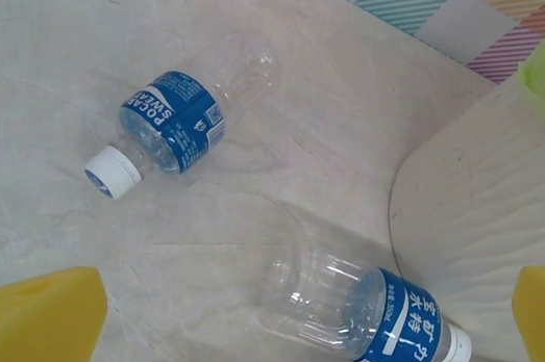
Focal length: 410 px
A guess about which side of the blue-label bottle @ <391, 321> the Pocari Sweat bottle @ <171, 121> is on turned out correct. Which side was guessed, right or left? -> left
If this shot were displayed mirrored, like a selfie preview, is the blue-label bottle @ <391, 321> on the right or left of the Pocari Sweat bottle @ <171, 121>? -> left
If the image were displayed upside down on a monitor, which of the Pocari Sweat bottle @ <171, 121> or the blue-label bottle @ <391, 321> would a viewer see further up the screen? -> the blue-label bottle
